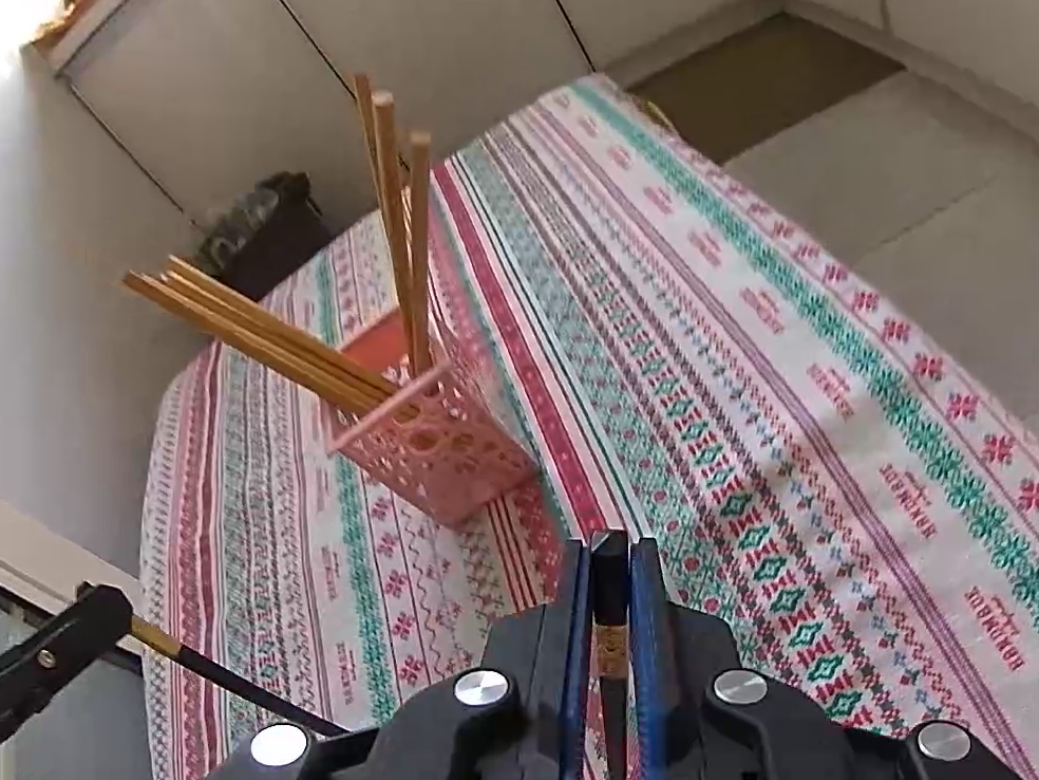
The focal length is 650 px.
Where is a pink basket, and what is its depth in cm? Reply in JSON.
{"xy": [431, 441], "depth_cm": 31.9}
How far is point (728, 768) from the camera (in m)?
0.065
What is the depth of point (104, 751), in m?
0.322
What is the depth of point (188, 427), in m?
0.560
